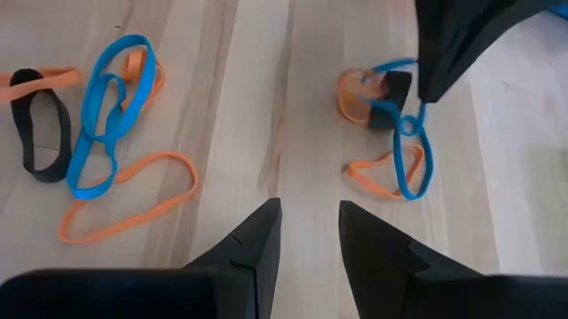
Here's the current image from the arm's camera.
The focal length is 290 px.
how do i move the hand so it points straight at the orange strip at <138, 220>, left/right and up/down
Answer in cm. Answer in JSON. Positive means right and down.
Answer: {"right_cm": -9.3, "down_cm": 3.2}
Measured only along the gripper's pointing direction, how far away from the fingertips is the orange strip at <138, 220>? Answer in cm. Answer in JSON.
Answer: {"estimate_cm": 4.2}
